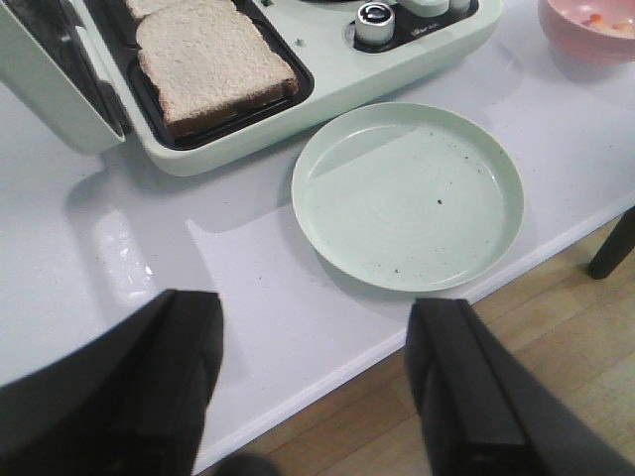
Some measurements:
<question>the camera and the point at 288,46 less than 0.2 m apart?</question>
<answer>no</answer>
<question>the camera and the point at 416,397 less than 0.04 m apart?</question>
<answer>no</answer>
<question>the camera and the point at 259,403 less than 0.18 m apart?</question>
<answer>no</answer>
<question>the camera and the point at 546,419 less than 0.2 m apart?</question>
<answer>yes</answer>
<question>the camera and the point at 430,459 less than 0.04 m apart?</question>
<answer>no</answer>
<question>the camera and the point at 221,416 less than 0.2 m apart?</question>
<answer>no</answer>
